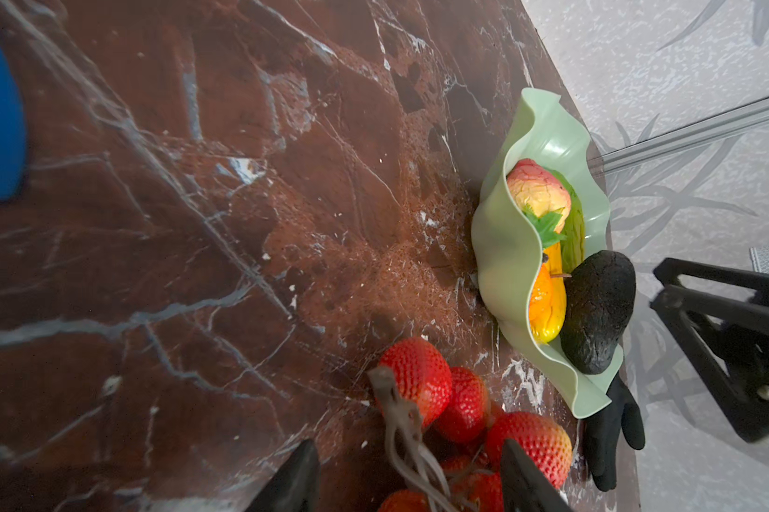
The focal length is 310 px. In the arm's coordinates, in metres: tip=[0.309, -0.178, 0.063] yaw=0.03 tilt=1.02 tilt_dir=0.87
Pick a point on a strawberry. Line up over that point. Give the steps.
Strawberry: at (539, 435)
Spot straight below the gripper: (384, 453)
Offset right in the image ≈ 0.082 m
Offset up in the image ≈ -0.005 m (measured parallel to the ground, though from here the point appears above the landing spot)
Image right, in the arm's axes = (cos(yaw), sin(yaw)) = (cos(0.03), sin(0.03)) = (1.000, 0.030)
Image up, in the arm's axes = (-sin(yaw), cos(yaw)) = (-0.030, 1.000)
Move = offset right × image right + offset up × image up = 0.082 × (1.000, 0.030) + (-0.005) × (-0.030, 1.000) = (0.082, -0.003) m
New position = tip + move = (0.309, -0.178) + (0.082, -0.003) = (0.391, -0.181) m
Distance to move = √(0.082² + (-0.003)²) = 0.082 m
Lined up before the move (within 0.02 m)? 0.082 ≥ 0.02, so no
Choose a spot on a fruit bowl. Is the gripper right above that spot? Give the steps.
Fruit bowl: at (548, 138)
Spot straight below the gripper: (384, 453)
Offset right in the image ≈ 0.180 m
Offset up in the image ≈ 0.197 m
Image right, in the arm's axes = (cos(yaw), sin(yaw)) = (cos(0.03), sin(0.03)) = (1.000, 0.030)
Image up, in the arm's axes = (-sin(yaw), cos(yaw)) = (-0.030, 1.000)
Move = offset right × image right + offset up × image up = 0.180 × (1.000, 0.030) + 0.197 × (-0.030, 1.000) = (0.174, 0.202) m
New position = tip + move = (0.309, -0.178) + (0.174, 0.202) = (0.483, 0.024) m
Distance to move = √(0.174² + 0.202²) = 0.267 m
Lined up (within 0.02 m)? 0.267 ≥ 0.02, so no
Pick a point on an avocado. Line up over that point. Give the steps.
Avocado: at (601, 288)
Spot straight below the gripper: (384, 453)
Offset right in the image ≈ 0.196 m
Offset up in the image ≈ 0.074 m
Image right, in the arm's axes = (cos(yaw), sin(yaw)) = (cos(0.03), sin(0.03)) = (1.000, 0.030)
Image up, in the arm's axes = (-sin(yaw), cos(yaw)) = (-0.030, 1.000)
Move = offset right × image right + offset up × image up = 0.196 × (1.000, 0.030) + 0.074 × (-0.030, 1.000) = (0.194, 0.080) m
New position = tip + move = (0.309, -0.178) + (0.194, 0.080) = (0.503, -0.098) m
Distance to move = √(0.194² + 0.080²) = 0.210 m
Lined up before the move (within 0.02 m)? 0.210 ≥ 0.02, so no
